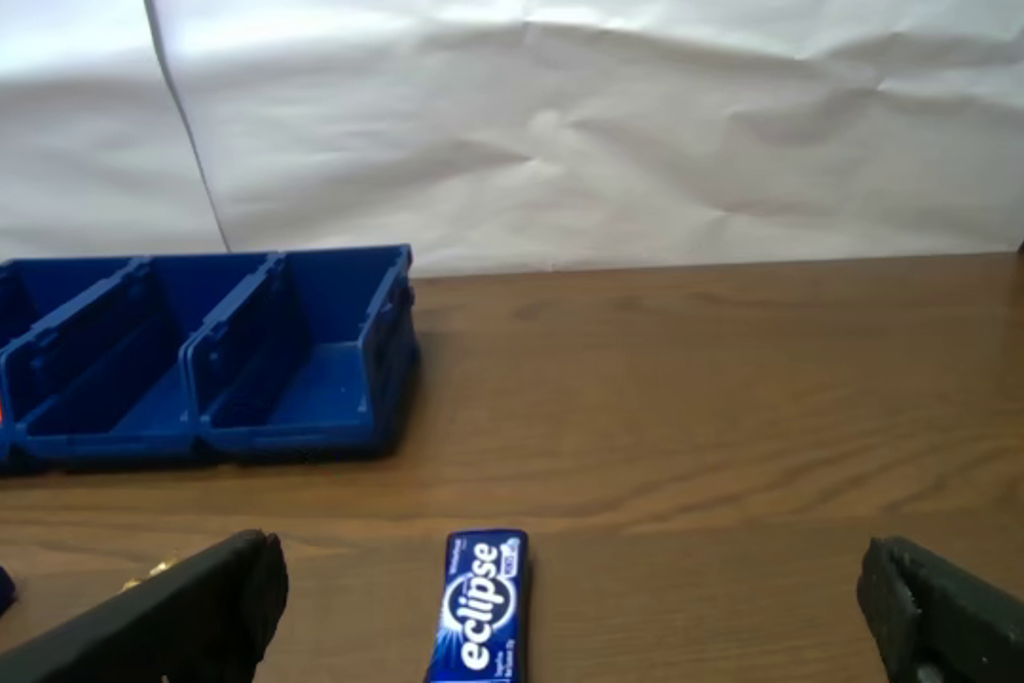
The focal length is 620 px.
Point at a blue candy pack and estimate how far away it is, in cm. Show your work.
Pixel: (482, 613)
Endpoints: (443, 605), (526, 607)
Span in pixels = sqrt((526 - 443)^2 + (607 - 605)^2) = 83 px
Real span ≈ 3.5 cm
Depth = focal length * real span / span in pixels = 620 * 3.5 / 83 = 26.1 cm
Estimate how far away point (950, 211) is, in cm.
62.6
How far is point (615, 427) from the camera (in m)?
0.407
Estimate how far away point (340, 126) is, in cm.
53.7
